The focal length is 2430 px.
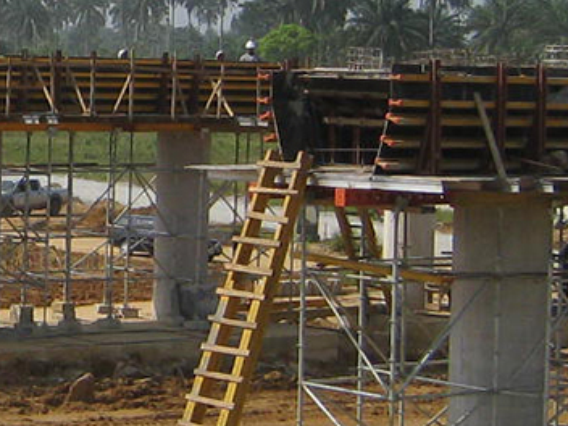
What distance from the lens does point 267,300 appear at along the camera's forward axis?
1761cm

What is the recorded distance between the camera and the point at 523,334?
63.1 ft

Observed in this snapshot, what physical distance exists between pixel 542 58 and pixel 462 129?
270 cm

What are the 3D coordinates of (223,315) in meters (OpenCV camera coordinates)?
(-0.45, 0.76, 18.37)

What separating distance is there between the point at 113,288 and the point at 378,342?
26.1 ft

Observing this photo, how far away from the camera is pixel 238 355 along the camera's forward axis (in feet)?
59.5

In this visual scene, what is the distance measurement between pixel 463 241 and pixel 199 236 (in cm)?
1357

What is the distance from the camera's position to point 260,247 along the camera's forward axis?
63.2 ft

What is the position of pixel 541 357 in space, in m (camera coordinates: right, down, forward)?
(1.93, 1.11, 19.26)

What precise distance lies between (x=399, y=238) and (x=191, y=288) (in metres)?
15.3

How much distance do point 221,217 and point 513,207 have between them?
121 feet

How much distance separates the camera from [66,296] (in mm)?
31664

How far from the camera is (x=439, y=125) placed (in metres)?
18.4

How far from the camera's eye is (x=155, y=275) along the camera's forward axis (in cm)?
3297

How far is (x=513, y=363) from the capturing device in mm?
19253

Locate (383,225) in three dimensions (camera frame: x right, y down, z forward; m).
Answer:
(1.60, 0.20, 41.23)

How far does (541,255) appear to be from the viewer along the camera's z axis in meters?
19.3
